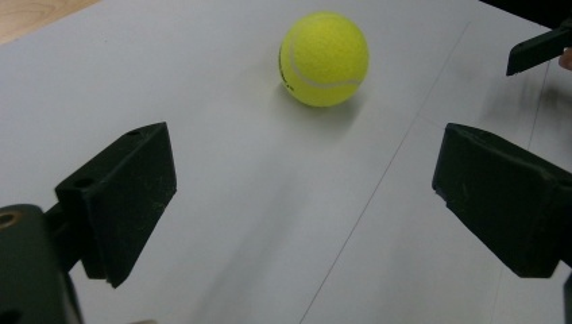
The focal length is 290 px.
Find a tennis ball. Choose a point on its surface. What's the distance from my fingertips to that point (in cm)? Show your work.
Where the fingertips would meet: at (298, 149), depth ≈ 10.8 cm
Tennis ball: at (324, 54), depth ≈ 18.9 cm
Ahead = object depth - fingertip depth = 18.9 - 10.8 = 8.1 cm
Right of the fingertips ≈ 2.0 cm
Down from the fingertips ≈ -6.5 cm
Total distance = sqrt(ahead^2 + right^2 + down^2) = sqrt(8.1^2 + 2.0^2 + (-6.5)^2) = 10.6 cm
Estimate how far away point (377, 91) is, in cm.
25.9
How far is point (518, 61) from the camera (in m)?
0.24
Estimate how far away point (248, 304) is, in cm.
15.6
